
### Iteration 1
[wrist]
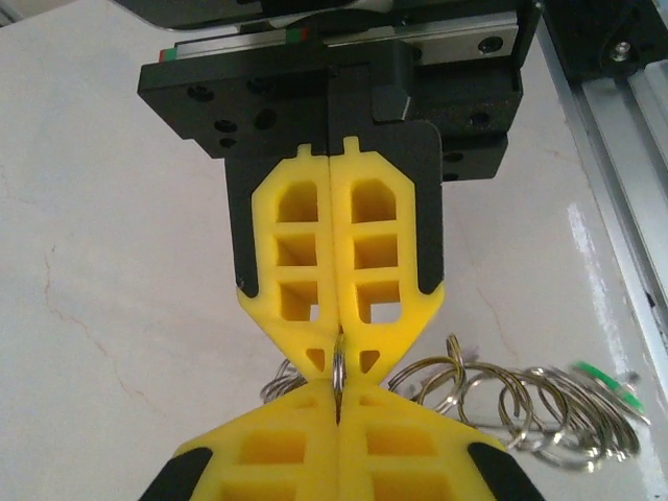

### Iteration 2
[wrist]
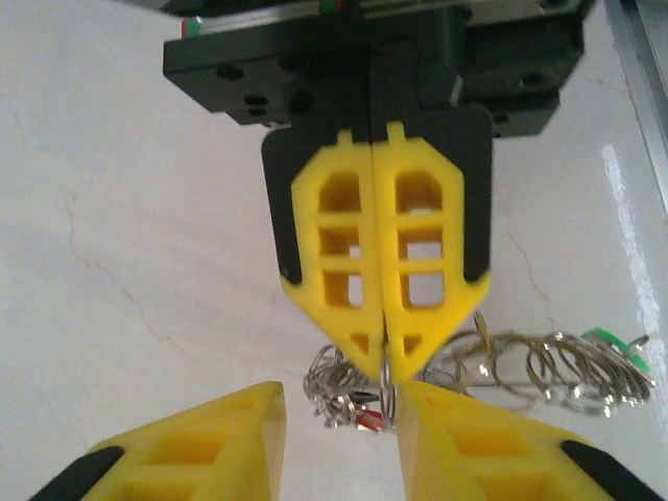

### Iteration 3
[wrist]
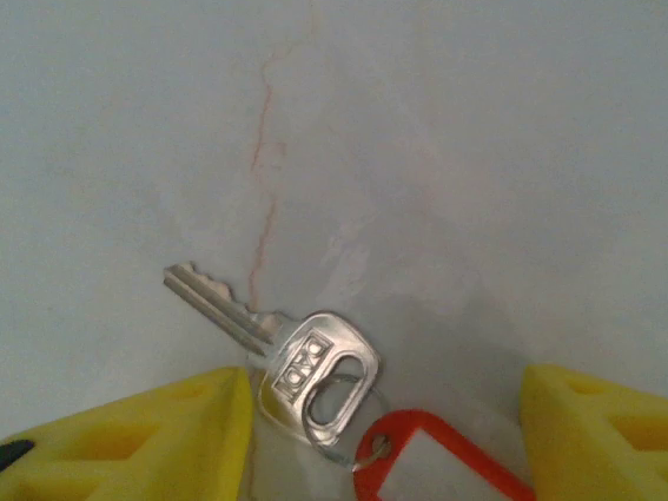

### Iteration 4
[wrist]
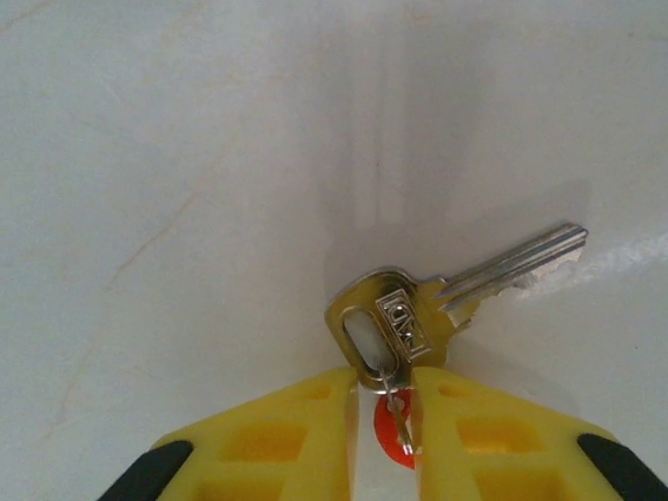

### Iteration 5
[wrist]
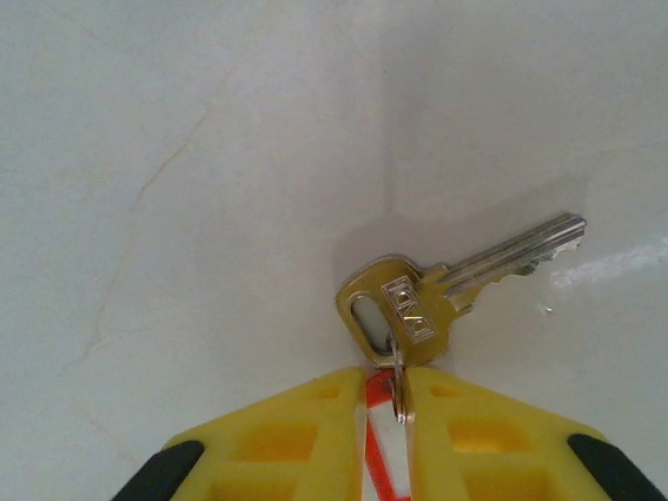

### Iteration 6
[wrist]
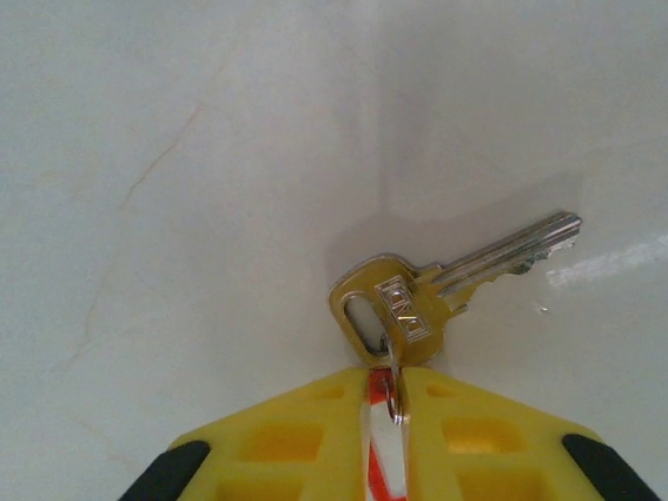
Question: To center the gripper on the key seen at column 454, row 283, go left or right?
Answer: right

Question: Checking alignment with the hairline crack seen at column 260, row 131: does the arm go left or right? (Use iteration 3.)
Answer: left

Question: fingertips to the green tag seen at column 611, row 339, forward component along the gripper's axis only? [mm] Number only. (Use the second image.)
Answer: 114

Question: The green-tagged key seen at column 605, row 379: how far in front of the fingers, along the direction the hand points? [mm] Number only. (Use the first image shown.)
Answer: 112

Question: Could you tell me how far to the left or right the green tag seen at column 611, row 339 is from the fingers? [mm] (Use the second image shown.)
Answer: 151 to the right

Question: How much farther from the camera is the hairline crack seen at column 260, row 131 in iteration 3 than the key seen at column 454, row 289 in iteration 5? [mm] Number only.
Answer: 24

